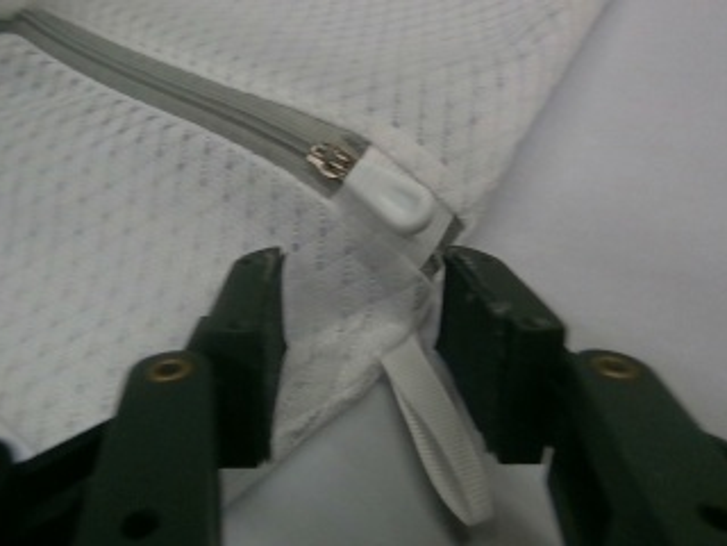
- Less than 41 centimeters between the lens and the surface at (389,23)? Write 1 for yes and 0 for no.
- 1
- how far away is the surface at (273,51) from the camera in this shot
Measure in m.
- 0.160 meters
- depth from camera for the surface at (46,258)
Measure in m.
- 0.116 meters
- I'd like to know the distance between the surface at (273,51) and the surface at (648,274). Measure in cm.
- 12.8 centimeters
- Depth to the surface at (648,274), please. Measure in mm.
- 119 millimeters
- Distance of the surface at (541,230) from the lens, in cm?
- 12.7 centimeters
